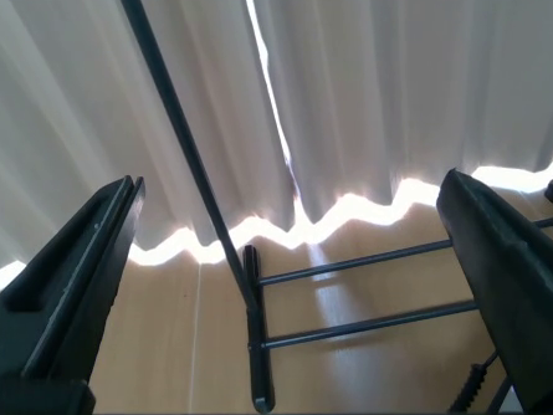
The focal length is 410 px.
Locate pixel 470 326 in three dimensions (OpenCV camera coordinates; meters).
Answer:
(0.386, 0.238, 0.841)

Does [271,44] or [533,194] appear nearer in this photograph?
[271,44]

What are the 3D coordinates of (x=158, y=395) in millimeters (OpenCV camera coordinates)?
(-257, 406, 876)

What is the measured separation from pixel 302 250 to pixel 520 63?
0.637m

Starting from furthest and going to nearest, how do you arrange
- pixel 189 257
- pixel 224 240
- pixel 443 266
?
pixel 189 257
pixel 443 266
pixel 224 240

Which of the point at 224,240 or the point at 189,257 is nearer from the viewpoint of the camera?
the point at 224,240

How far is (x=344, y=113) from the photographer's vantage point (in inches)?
36.45

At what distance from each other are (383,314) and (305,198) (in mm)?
341

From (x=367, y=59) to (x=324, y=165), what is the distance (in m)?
0.280

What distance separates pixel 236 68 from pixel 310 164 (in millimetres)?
295

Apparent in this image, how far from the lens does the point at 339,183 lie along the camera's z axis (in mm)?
1067

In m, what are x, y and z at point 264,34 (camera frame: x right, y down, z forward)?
(-0.026, -0.328, 0.770)

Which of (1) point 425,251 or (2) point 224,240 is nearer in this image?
(2) point 224,240

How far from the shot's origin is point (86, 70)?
0.808 m

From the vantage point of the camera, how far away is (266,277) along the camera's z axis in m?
1.017

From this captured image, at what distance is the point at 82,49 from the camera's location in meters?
0.781

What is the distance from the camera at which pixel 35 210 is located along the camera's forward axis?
3.430ft

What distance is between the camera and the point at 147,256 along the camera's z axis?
45.86 inches

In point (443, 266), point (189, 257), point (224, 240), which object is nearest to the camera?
point (224, 240)

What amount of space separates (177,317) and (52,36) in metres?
0.672

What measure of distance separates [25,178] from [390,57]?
0.888 meters

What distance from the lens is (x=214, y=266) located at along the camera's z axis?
1097mm

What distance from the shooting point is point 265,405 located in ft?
2.594
